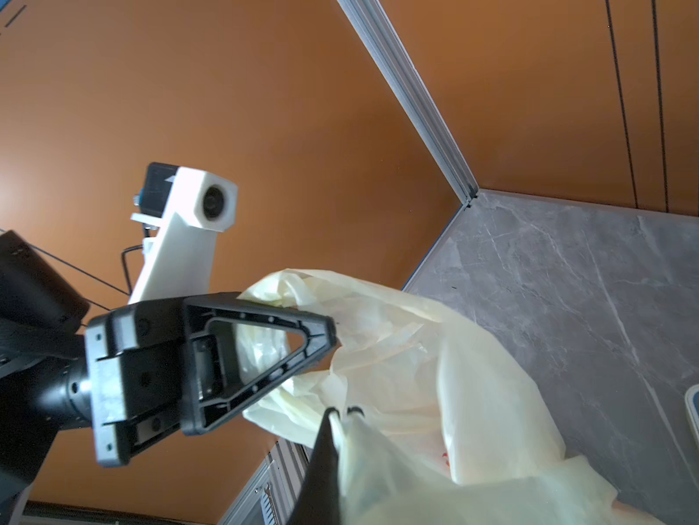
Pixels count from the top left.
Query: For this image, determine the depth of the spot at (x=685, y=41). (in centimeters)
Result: 30.5
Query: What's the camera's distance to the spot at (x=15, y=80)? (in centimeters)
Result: 36.4
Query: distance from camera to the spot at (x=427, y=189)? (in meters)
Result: 0.731
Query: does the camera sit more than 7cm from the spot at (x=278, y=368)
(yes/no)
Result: yes
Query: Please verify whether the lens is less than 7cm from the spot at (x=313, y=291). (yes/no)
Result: no
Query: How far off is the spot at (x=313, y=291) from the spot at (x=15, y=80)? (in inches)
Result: 19.8
